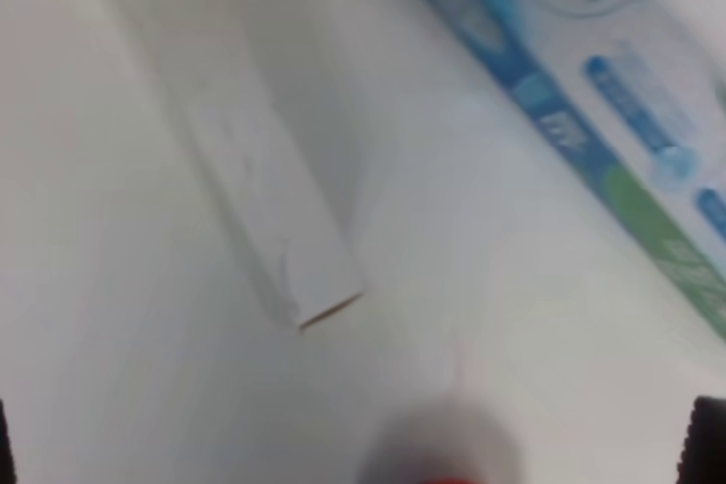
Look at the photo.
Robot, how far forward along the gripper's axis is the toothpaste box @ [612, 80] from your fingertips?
17.0 centimetres forward.
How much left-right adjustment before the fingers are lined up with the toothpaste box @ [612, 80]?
Close to 9.5 centimetres right.
